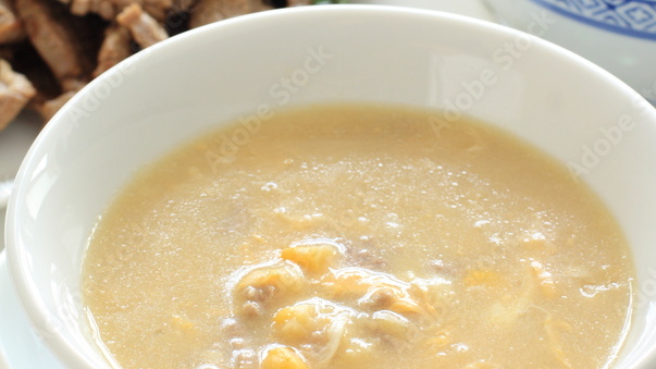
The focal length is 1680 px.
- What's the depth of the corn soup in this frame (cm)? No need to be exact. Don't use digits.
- Thirty-one centimetres
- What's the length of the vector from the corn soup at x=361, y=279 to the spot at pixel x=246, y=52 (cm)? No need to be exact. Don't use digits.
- Five centimetres
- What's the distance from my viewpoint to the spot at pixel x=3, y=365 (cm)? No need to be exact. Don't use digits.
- Thirty centimetres
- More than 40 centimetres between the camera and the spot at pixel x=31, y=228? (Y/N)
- N
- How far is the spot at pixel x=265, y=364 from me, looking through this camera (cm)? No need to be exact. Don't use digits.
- Twenty-nine centimetres
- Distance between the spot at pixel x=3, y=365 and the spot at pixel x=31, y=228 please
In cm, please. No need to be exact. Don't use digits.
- Three centimetres
